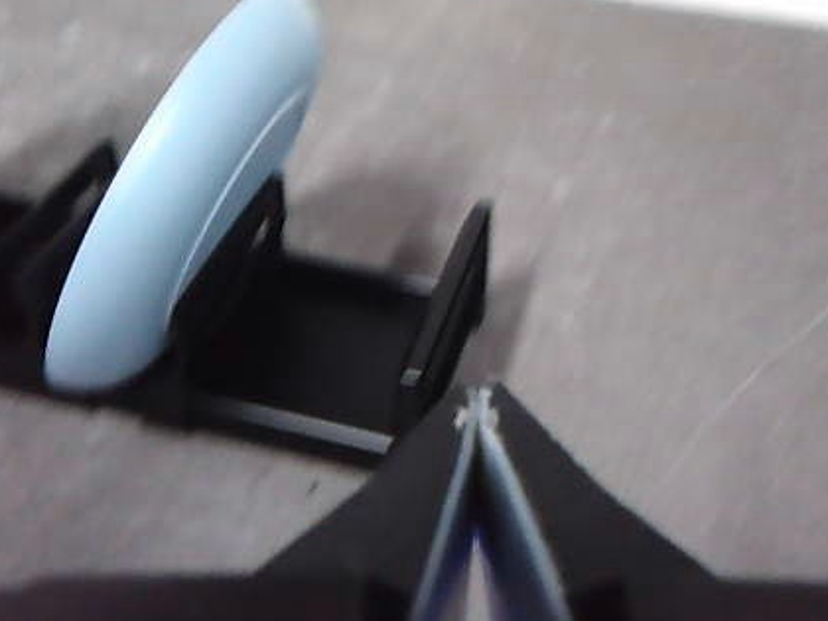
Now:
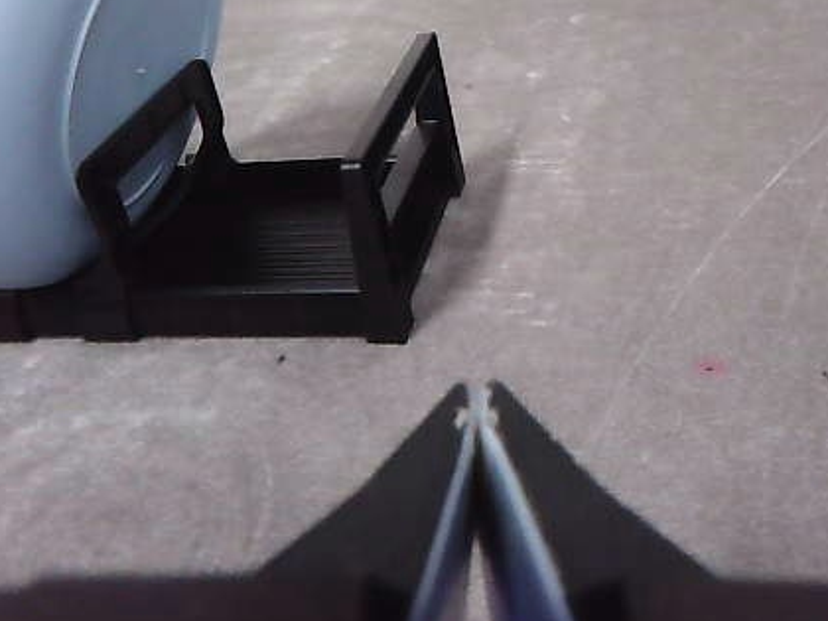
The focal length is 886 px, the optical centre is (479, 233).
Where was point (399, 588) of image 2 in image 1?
on the gripper
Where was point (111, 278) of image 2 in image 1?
[179, 385]
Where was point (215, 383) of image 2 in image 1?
[255, 503]
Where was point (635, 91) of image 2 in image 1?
[648, 237]
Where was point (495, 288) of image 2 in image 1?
hidden
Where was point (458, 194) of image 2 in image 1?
[478, 326]
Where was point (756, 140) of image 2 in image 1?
[742, 330]
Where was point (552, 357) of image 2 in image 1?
hidden
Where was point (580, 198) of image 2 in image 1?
[585, 358]
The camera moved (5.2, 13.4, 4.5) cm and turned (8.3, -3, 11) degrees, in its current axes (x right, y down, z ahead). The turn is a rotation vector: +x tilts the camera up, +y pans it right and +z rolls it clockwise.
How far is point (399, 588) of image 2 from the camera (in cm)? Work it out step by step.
In image 1: it moves with the camera, so can't triangulate
Depth by eye ~ 7.3 cm
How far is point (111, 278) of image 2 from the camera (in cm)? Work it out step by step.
In image 1: (179, 385)
Lens distortion: small
With the camera's turn undone = (179, 385) rotated by (-8.3, 3, -11) degrees = (266, 570)
Parallax in y = 570 - 278 = 292 px
Pixels from centre = 570 - 233 = 337 px
Depth = (focal length * move down - pixels from centre * move ahead) / parallax = (886 * 13.4 - 337 * 4.5) / 292 = (11872.4 - 1516.5) / 292 = 10355.9 / 292 = 35.5 cm
